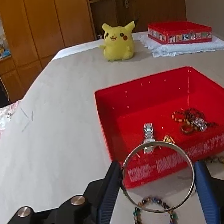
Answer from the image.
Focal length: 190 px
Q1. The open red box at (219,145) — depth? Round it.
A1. 11 inches

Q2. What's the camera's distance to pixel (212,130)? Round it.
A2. 10 inches

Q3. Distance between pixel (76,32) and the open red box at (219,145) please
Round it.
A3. 83 inches

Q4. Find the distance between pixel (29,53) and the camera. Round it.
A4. 84 inches

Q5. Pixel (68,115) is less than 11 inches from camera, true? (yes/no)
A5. no

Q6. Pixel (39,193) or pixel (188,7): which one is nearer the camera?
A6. pixel (39,193)

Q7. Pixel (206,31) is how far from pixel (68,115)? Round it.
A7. 27 inches

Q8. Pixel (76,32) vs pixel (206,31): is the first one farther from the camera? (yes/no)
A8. yes

